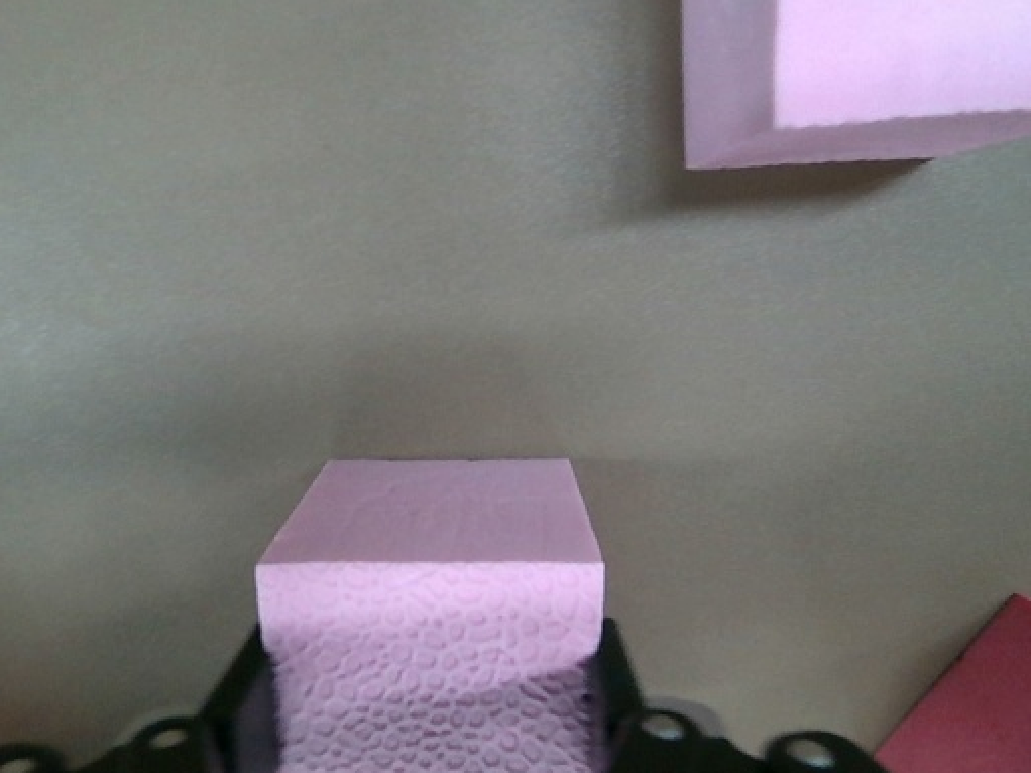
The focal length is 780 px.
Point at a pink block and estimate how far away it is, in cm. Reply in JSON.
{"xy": [430, 590], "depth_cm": 13.2}
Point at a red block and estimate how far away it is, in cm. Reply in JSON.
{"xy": [1013, 745], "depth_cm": 17.3}
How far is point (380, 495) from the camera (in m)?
0.164
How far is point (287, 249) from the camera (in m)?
0.185
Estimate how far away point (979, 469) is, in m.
0.192
